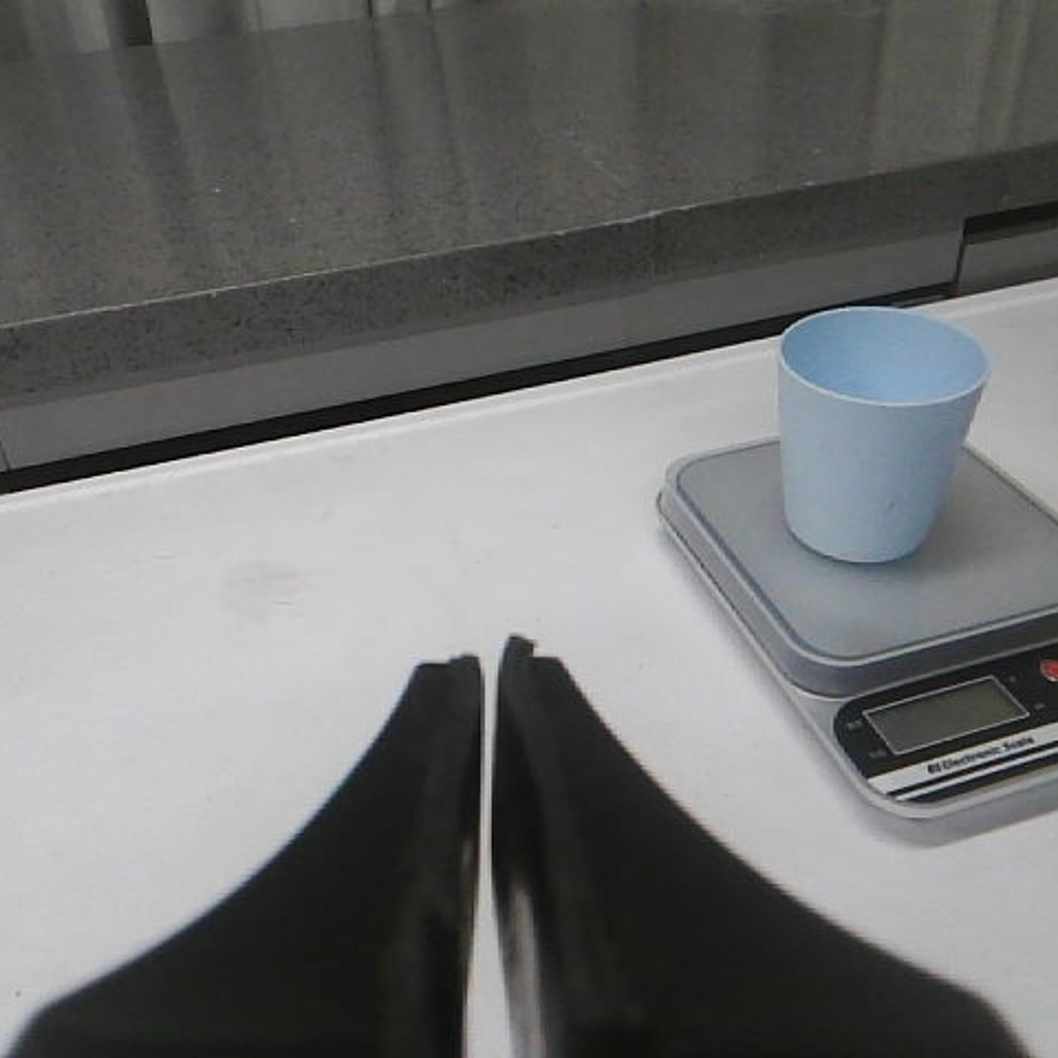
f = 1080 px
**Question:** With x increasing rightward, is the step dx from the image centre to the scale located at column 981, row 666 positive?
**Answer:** yes

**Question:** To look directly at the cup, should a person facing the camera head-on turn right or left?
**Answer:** left

